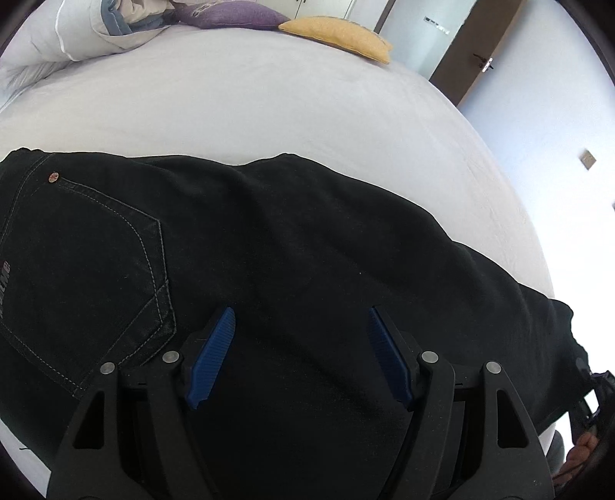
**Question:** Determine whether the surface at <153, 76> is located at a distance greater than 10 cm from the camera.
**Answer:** yes

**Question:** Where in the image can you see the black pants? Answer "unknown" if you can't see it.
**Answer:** <291, 269>

